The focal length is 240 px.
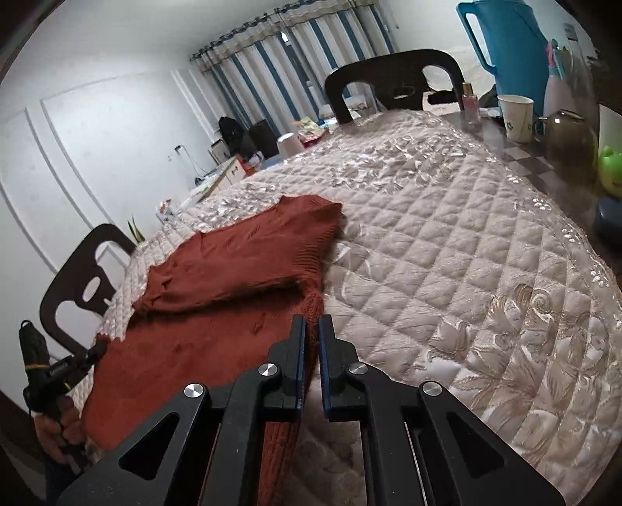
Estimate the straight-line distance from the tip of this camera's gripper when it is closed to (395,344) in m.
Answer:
0.06

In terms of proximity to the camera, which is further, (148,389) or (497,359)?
(148,389)

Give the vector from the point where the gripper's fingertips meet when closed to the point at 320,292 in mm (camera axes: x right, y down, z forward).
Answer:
(8, -10, 68)

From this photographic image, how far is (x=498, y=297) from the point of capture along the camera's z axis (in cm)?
13.1

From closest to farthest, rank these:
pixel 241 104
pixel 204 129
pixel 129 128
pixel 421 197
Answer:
pixel 421 197 < pixel 129 128 < pixel 204 129 < pixel 241 104

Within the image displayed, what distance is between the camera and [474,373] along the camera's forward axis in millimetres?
108

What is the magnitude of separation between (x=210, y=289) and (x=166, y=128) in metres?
2.90

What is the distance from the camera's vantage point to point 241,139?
3.33 m

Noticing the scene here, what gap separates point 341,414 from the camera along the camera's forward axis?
0.215 ft

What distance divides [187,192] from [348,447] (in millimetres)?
2706

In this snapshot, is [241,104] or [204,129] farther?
[241,104]

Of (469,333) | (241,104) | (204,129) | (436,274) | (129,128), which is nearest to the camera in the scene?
(469,333)

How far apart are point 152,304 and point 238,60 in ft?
14.33

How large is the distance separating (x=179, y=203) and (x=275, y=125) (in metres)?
2.51

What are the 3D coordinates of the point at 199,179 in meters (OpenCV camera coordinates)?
(-1.252, -0.930, 2.419)

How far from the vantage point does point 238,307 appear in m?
0.23

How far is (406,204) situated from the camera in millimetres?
246

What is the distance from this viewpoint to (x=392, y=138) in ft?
1.28

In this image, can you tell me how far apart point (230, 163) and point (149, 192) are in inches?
45.95

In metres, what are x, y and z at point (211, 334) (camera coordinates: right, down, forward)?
(-0.098, 0.074, 0.218)

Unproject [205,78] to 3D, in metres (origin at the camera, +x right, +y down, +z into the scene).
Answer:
(-1.806, -3.174, 2.961)

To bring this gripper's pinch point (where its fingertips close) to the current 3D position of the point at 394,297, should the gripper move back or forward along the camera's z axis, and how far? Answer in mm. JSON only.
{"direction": "forward", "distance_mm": 47}

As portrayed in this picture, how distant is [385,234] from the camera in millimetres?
229

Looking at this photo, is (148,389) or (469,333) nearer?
(469,333)

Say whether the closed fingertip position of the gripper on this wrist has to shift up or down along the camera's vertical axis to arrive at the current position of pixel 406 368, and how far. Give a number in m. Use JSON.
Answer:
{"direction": "down", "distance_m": 0.032}

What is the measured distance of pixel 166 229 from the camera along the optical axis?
62.3 centimetres

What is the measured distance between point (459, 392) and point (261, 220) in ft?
1.06
